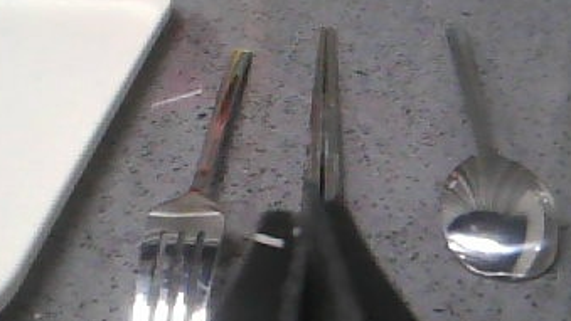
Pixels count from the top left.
In an unaltered print of this photo, which half, right or left, should you tell a friend to check for the fork @ 184,231? -> Left.
If a marble started at the fork @ 184,231 and rolled straight toward the left edge of the photo, would it cross the photo's centre line? -> No.
